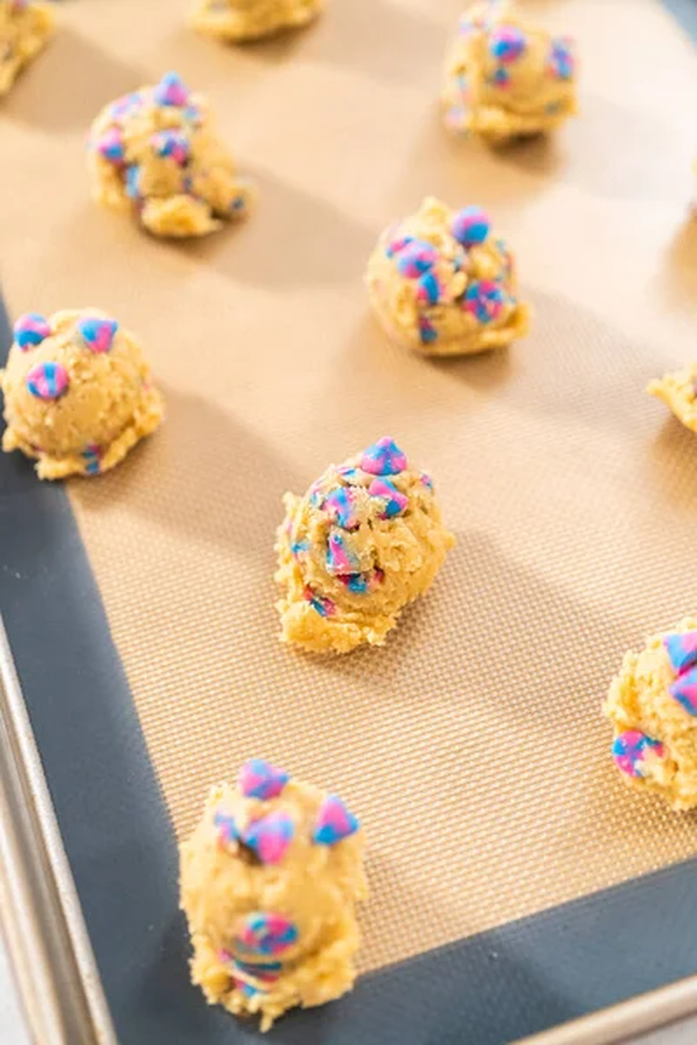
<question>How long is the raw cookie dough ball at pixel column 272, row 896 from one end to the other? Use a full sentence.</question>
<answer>Judging from the image, the raw cookie dough ball at pixel column 272, row 896 is about 2.0 inches long.</answer>
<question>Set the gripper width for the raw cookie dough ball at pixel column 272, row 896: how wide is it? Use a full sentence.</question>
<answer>The breadth of the raw cookie dough ball at pixel column 272, row 896 is about 1.4 inches.</answer>
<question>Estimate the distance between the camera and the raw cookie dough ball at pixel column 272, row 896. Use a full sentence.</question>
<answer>Measured from the camera, the raw cookie dough ball at pixel column 272, row 896 is 12.1 inches away.</answer>
